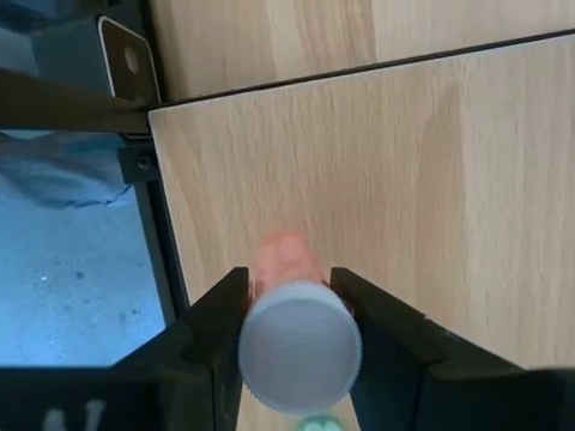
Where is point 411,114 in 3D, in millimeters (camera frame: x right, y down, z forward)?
(42, -35, 137)

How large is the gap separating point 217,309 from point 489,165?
11.4cm

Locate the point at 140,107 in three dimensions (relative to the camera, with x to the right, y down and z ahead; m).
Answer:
(-0.053, -0.039, 0.136)

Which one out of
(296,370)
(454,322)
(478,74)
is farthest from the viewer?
(454,322)

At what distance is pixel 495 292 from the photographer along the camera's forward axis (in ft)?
0.501

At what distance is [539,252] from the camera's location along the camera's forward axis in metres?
0.149

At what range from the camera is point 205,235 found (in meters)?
0.147

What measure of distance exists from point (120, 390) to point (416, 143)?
0.421ft

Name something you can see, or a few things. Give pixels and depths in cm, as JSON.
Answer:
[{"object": "shelf", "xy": [451, 180], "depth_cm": 14.3}, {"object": "small bottle", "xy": [289, 298], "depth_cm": 7.4}]

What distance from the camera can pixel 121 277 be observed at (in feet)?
2.993

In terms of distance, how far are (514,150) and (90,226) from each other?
0.916 m

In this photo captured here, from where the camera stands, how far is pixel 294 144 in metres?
0.139

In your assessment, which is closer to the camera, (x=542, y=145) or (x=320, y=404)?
(x=320, y=404)

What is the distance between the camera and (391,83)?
0.442 ft

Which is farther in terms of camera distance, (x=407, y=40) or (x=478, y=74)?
(x=407, y=40)

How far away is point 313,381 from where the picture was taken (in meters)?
0.076

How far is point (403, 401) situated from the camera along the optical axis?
0.069 m

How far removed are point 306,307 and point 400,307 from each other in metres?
0.019
